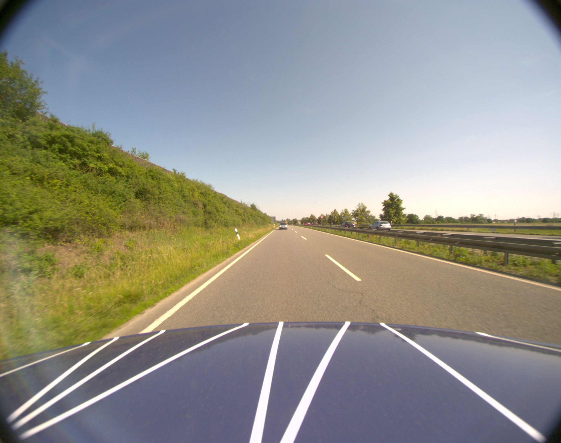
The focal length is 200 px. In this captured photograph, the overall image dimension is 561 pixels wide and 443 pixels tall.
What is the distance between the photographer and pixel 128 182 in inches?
417

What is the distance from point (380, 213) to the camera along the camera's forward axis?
42401 mm

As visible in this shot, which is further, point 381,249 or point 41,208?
point 381,249

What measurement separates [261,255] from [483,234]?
21.1 metres

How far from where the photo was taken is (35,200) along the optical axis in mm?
5388

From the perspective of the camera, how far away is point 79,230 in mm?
6808

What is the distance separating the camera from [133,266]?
22.5 feet

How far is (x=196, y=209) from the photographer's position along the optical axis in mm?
17344

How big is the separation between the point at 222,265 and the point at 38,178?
657cm

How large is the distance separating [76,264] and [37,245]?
979 mm

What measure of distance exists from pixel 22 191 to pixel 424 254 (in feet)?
47.2

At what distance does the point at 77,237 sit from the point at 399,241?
1540 centimetres

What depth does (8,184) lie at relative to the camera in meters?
5.73

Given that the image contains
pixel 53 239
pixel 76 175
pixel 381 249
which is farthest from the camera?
pixel 381 249

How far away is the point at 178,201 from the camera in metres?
14.4

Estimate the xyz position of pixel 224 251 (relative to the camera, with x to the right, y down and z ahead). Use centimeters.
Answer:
(-267, 128, 922)

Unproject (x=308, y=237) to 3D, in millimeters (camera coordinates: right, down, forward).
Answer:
(2736, 1366, 20116)

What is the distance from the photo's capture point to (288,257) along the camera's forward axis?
30.3ft

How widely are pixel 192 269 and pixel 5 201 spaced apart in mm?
4759

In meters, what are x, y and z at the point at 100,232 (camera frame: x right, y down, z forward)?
(-6.63, 0.33, 7.20)

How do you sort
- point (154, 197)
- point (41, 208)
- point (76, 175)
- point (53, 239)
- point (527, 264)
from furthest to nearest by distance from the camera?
point (154, 197) → point (76, 175) → point (527, 264) → point (53, 239) → point (41, 208)

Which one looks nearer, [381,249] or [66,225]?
[66,225]

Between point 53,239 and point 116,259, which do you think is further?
point 116,259
